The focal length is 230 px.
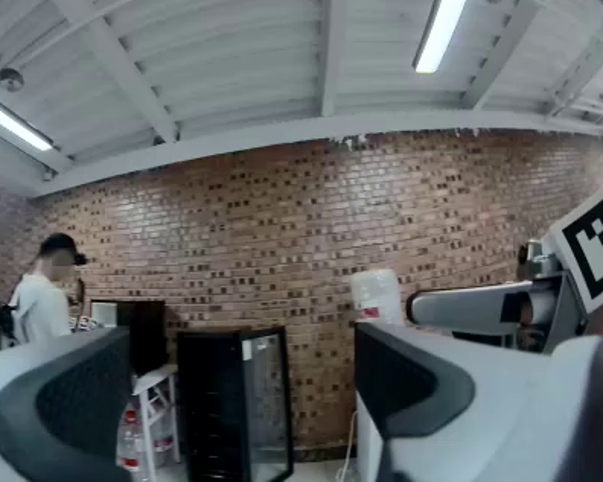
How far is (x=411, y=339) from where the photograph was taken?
0.231 ft

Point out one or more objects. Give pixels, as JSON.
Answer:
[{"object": "black glass-door fridge", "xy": [236, 423]}]

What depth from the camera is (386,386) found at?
0.07m

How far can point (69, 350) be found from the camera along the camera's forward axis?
0.128 feet

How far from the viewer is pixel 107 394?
49 mm

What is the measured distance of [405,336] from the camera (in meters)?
0.07
